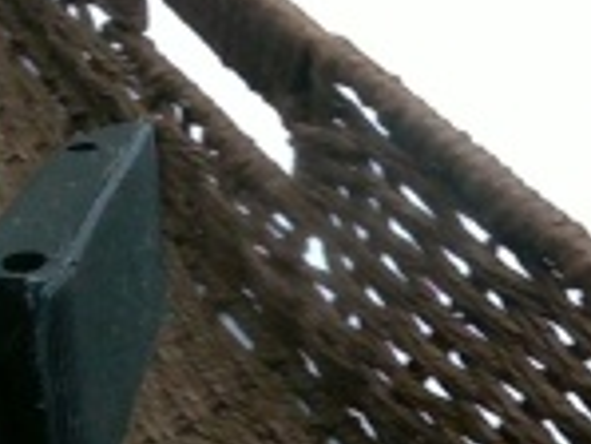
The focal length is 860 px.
Point (21, 128) vs point (295, 172): how much deeper into the scene is the first? -> Point (21, 128) is 10.3 centimetres farther back.
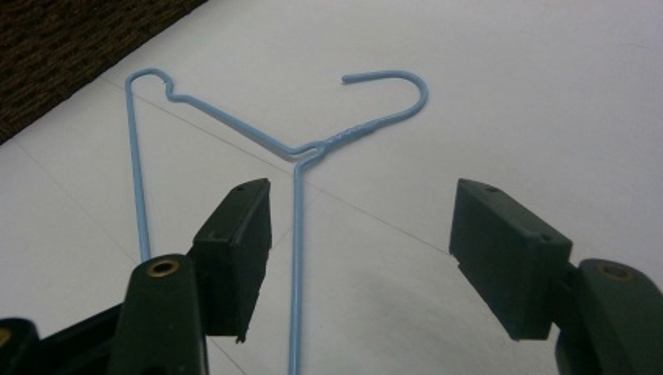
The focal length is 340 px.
Point (515, 97) vs point (416, 335): how much deeper into the scene is the first? -> Point (515, 97) is 6.3 centimetres farther back.
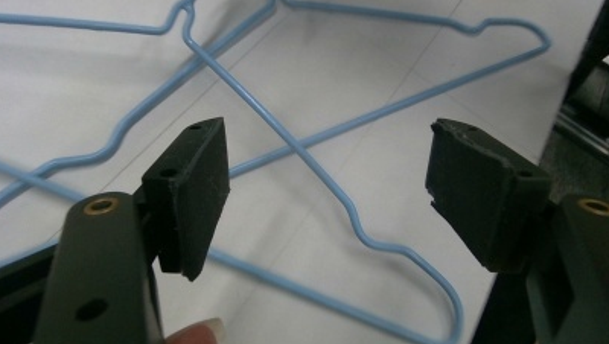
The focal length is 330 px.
Point (372, 131) vs point (248, 303): how much deeper into the scene is the first? -> Point (372, 131) is 4.8 centimetres farther back.
